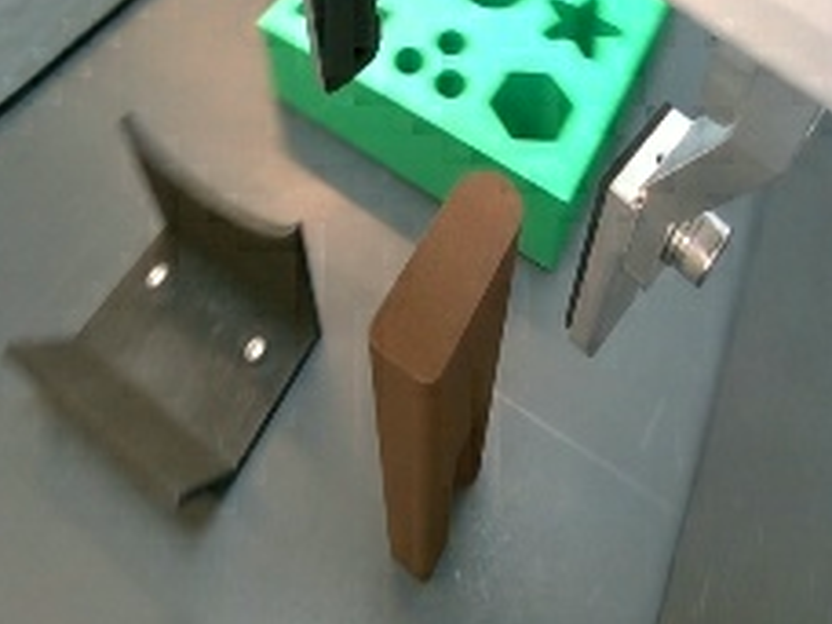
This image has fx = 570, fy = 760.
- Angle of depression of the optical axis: 57 deg
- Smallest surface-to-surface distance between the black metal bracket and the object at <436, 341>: 8.4 cm
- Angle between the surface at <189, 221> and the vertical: 1 deg
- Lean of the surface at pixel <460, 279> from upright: 90 deg
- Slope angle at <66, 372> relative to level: 51 deg
